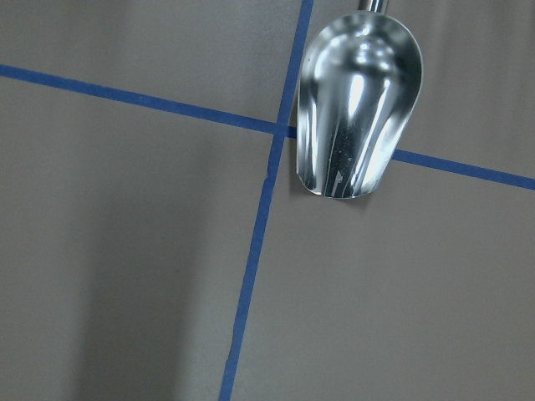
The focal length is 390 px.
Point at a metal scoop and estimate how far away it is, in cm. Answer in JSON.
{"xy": [358, 104], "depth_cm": 30.7}
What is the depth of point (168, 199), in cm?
33.2
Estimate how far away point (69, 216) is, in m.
0.33
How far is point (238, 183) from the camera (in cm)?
33.6
